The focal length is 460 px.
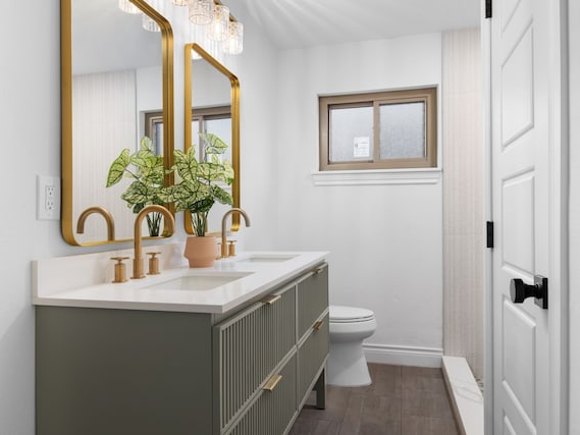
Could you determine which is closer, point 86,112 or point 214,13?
point 86,112

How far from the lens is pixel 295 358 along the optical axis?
1.92m

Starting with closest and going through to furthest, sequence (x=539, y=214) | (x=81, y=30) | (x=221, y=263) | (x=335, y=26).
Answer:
1. (x=539, y=214)
2. (x=81, y=30)
3. (x=221, y=263)
4. (x=335, y=26)

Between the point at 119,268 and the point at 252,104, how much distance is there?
6.05ft

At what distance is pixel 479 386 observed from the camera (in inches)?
115

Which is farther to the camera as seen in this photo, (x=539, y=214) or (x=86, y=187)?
(x=86, y=187)

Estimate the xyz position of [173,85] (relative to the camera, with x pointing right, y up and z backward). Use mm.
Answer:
(-515, 587, -2029)

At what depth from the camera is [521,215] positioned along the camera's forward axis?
4.15 ft

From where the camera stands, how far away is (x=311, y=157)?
3.65 meters

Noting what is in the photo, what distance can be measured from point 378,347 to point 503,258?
214 centimetres

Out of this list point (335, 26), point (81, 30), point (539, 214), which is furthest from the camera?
point (335, 26)

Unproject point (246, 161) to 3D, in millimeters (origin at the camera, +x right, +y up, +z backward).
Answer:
(-283, 361, -2961)

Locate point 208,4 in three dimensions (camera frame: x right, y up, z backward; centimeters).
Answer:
(-38, 99, -213)

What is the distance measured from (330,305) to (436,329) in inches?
30.8

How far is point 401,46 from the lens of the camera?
135 inches

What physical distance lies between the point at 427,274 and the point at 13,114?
113 inches

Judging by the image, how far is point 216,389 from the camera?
114 centimetres

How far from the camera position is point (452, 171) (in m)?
3.33

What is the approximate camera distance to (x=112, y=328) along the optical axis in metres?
1.19

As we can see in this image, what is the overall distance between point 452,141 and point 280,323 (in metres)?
2.22

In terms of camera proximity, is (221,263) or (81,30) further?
(221,263)

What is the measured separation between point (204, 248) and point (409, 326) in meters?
2.04

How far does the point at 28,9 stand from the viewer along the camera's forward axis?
125cm
